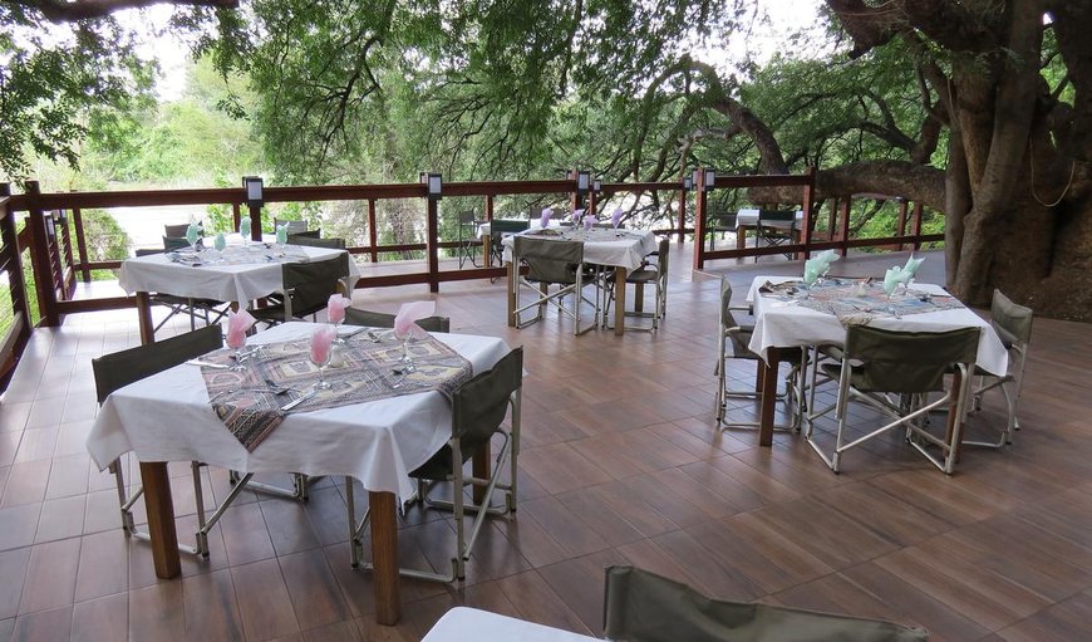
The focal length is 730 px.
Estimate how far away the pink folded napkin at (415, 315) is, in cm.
254.1
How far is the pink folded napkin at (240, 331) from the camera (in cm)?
247.7
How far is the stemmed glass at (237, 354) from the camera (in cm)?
249.1
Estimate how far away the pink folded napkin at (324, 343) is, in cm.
237.3
